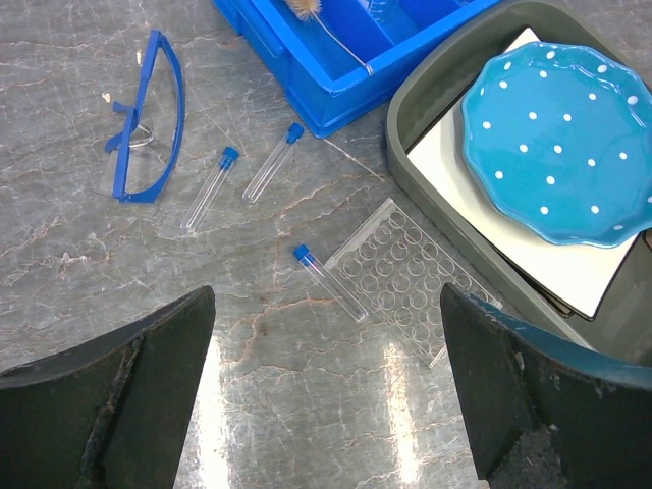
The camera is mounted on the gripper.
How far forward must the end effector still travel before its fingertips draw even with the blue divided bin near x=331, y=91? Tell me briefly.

Estimated 19.8 centimetres.

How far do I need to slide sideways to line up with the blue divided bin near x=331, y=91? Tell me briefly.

Maybe 0.2 centimetres to the right.

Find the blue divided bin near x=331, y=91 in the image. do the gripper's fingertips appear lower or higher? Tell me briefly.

In the image, the gripper's fingertips appear lower than the blue divided bin near x=331, y=91.

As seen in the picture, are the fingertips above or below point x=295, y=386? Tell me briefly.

In the picture, the fingertips are above point x=295, y=386.

